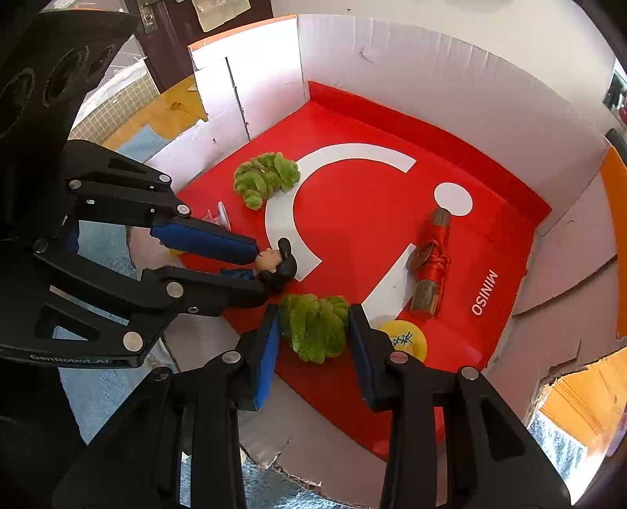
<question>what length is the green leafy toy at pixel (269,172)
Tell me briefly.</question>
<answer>4.3 centimetres, roughly.</answer>
